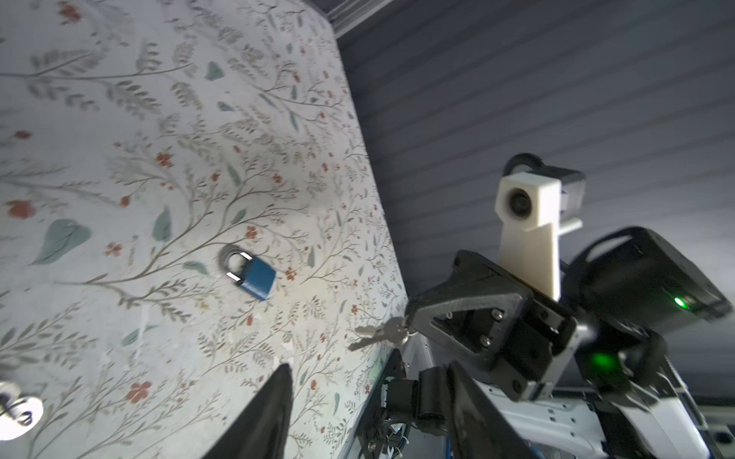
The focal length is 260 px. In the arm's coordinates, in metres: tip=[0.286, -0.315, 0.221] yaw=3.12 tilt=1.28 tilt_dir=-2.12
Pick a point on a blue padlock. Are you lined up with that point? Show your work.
Blue padlock: pixel (253, 278)
Where the gripper would land if lowered vertically: (117, 384)
Offset right in the image ≈ 0.079 m
Offset up in the image ≈ 0.095 m
Image right, in the arm's axes = (cos(yaw), sin(yaw)) = (cos(3.12), sin(3.12)) = (-1.000, 0.022)
Image up, in the arm's axes = (-sin(yaw), cos(yaw)) = (-0.022, -1.000)
Move = offset right * image right + offset up * image up = 0.079 * (-1.000, 0.022) + 0.095 * (-0.022, -1.000) = (-0.081, -0.093) m
New position = tip + move = (0.286, -0.315) + (-0.081, -0.093) = (0.205, -0.408) m
Distance to move = sqrt((-0.081)^2 + (-0.093)^2) = 0.123 m
Lined up (within 0.02 m)? 0.123 >= 0.02, so no
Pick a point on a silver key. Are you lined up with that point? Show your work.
Silver key: pixel (391, 332)
Where the gripper would land if lowered vertically: (117, 384)
Offset right in the image ≈ 0.079 m
Offset up in the image ≈ 0.028 m
Image right, in the arm's axes = (cos(yaw), sin(yaw)) = (cos(3.12), sin(3.12)) = (-1.000, 0.022)
Image up, in the arm's axes = (-sin(yaw), cos(yaw)) = (-0.022, -1.000)
Move = offset right * image right + offset up * image up = 0.079 * (-1.000, 0.022) + 0.028 * (-0.022, -1.000) = (-0.080, -0.026) m
New position = tip + move = (0.286, -0.315) + (-0.080, -0.026) = (0.206, -0.341) m
Distance to move = sqrt((-0.080)^2 + (-0.026)^2) = 0.084 m
Lined up (within 0.02 m)? 0.084 >= 0.02, so no
